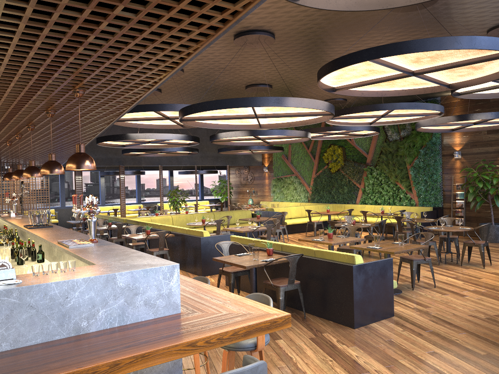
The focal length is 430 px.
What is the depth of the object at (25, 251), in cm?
563.8
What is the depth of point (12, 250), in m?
5.978
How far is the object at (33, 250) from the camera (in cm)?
569.1
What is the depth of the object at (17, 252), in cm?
558.7
